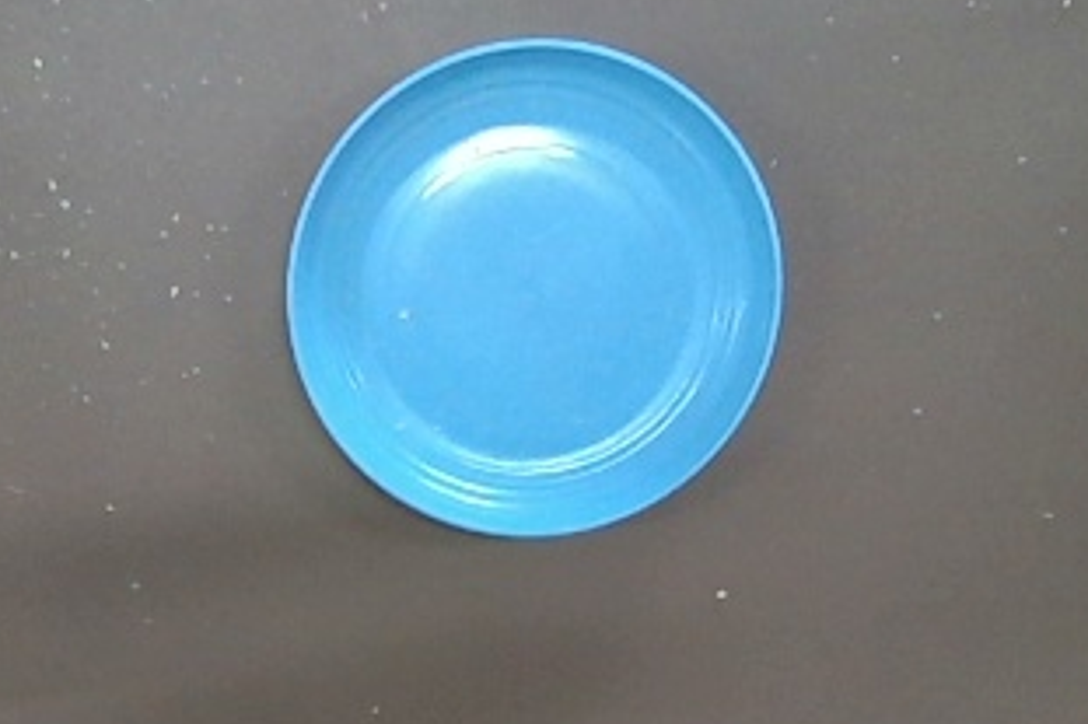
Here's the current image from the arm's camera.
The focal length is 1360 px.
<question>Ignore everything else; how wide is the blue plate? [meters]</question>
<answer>0.197 metres</answer>
